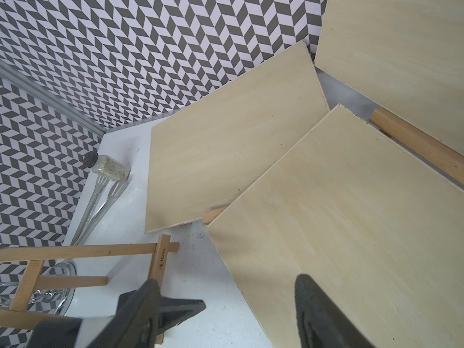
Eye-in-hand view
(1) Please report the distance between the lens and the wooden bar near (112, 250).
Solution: 325 mm.
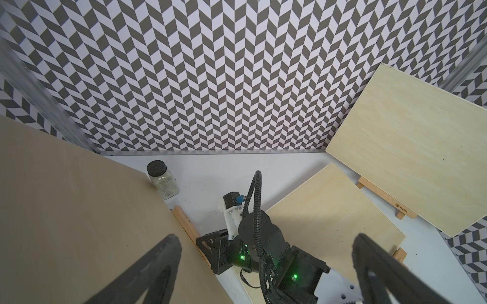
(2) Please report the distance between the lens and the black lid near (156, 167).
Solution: 452 mm.
